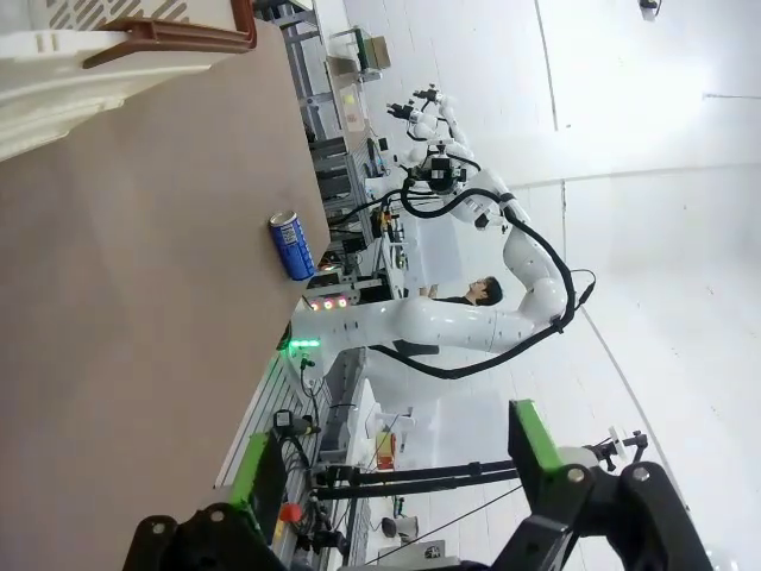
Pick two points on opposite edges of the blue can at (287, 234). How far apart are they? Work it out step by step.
Real span ≈ 13.8 cm
Edge pixels: (279, 211), (304, 279)
Span in pixels = √((304 - 279)² + (279 - 211)²) = 72 px
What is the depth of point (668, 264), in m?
4.067
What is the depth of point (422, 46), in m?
3.455
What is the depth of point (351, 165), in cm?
225.5
